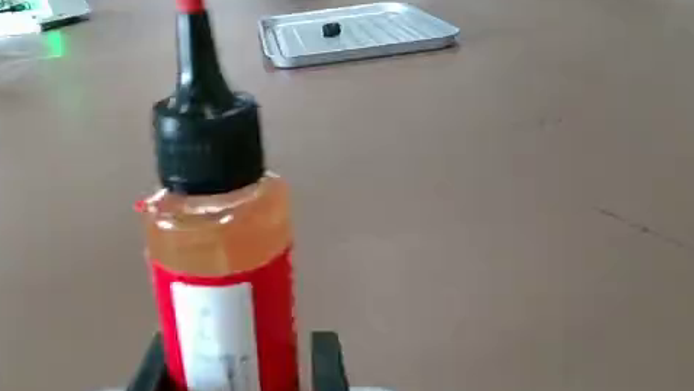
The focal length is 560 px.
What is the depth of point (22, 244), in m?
0.288
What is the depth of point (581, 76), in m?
0.430
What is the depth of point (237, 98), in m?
0.110
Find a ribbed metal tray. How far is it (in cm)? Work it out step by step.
Location: (382, 29)
Edges: (261, 44), (442, 21)
Size in the image = sqrt((442 - 261)^2 + (44 - 21)^2) = 182 px
Real size ≈ 20.2 cm
Distance from the camera = focal length * real size / size in the image = 560 * 20.2 / 182 = 62.2 cm
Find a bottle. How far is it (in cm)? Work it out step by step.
Location: (217, 220)
Edges: (147, 238), (288, 223)
Size in the image = sqrt((288 - 147)^2 + (238 - 223)^2) = 142 px
Real size ≈ 2.9 cm
Distance from the camera = focal length * real size / size in the image = 560 * 2.9 / 142 = 11.4 cm
